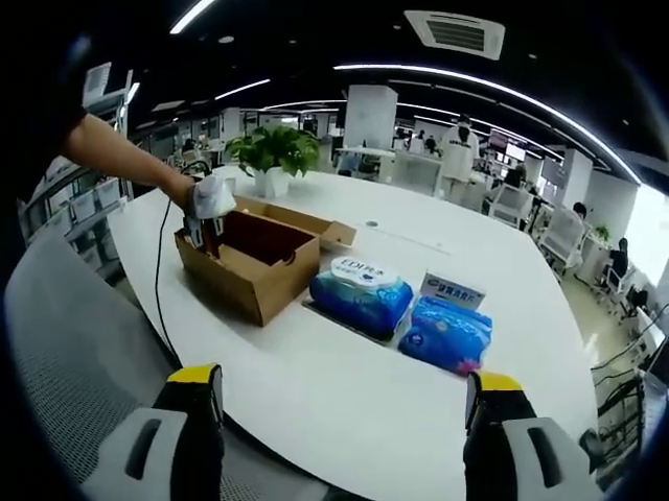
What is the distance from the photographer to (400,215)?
2.489 ft

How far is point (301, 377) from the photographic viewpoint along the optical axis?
0.253 meters

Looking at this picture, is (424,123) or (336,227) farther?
(424,123)

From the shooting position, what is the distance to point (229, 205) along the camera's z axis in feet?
1.075

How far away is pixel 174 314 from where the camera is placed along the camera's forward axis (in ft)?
0.989

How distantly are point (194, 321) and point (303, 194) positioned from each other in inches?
27.95

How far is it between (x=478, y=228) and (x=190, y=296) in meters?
0.958

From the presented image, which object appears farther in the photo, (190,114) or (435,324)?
(190,114)

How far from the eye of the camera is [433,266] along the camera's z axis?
495 millimetres

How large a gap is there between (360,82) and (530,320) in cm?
614.0

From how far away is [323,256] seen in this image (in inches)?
19.35

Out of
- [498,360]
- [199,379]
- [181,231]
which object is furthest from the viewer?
[181,231]

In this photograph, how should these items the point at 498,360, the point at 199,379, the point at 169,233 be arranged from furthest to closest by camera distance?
the point at 169,233 → the point at 498,360 → the point at 199,379

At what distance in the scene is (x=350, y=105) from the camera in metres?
4.474

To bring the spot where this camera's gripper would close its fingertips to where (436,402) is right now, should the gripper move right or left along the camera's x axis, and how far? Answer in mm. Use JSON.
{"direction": "right", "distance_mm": 106}

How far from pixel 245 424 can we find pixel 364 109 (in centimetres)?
600.0

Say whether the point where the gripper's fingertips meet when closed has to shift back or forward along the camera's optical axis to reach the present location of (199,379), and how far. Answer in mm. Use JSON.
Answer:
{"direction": "back", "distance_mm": 51}

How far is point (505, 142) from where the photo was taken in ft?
7.206

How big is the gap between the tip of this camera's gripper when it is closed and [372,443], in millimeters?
152

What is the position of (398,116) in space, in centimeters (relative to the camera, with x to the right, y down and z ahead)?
(151.5, -429.8, 503.8)

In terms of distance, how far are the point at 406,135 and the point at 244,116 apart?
4529 millimetres

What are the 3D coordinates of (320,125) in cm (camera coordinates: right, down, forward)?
(-66.1, -381.7, 500.0)

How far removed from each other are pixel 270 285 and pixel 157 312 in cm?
25.3

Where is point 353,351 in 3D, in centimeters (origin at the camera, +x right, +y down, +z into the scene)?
(1.2, 11.7, 29.6)

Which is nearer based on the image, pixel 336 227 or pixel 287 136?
pixel 336 227

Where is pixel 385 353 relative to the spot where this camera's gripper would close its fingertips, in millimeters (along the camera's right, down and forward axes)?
(46, 66, 167)

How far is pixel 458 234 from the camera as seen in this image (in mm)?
684
